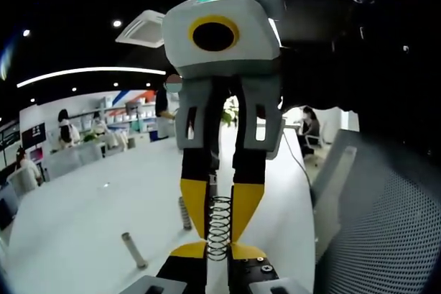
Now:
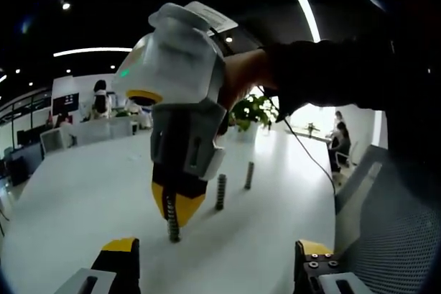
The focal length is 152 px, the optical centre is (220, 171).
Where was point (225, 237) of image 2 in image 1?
hidden
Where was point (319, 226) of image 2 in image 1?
[296, 225]
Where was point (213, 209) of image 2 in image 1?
[183, 230]
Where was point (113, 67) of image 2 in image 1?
[74, 89]
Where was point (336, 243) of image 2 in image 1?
[319, 237]
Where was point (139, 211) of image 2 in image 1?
[115, 244]
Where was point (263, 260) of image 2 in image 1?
hidden
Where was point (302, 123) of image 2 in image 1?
hidden
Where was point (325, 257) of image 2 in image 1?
on the gripper
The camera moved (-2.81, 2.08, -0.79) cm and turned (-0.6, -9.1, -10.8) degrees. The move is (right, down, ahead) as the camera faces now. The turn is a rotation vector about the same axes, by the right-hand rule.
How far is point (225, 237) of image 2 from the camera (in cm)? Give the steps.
Same point in image 1: hidden, so can't triangulate
Depth by eye ~ 19.0 cm
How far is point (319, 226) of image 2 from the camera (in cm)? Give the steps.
Same point in image 1: (296, 225)
Lens distortion: too large to triangulate
Depth by eye ~ 21.1 cm
